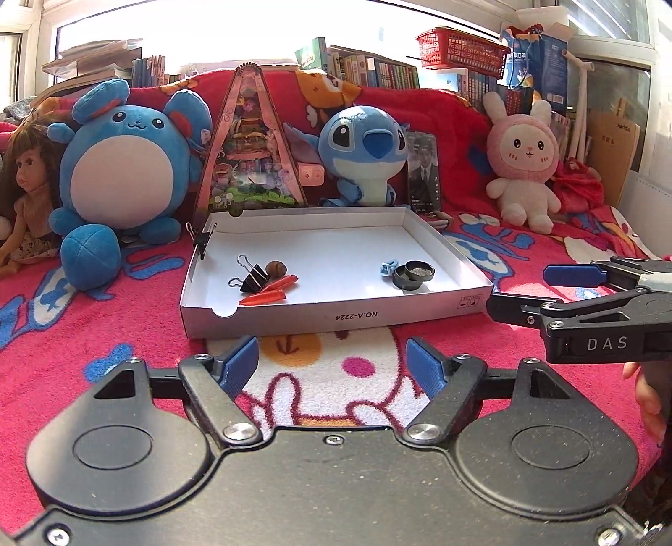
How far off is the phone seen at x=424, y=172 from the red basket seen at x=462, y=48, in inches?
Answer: Approx. 13 in.
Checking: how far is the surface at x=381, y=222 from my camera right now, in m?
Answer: Approx. 0.48 m.
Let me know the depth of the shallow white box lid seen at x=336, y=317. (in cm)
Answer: Approx. 26 cm.
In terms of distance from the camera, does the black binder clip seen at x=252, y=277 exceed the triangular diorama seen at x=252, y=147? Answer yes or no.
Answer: No.
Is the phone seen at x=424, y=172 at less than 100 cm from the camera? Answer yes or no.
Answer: Yes.
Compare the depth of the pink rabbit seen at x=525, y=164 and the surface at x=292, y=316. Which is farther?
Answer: The pink rabbit seen at x=525, y=164.
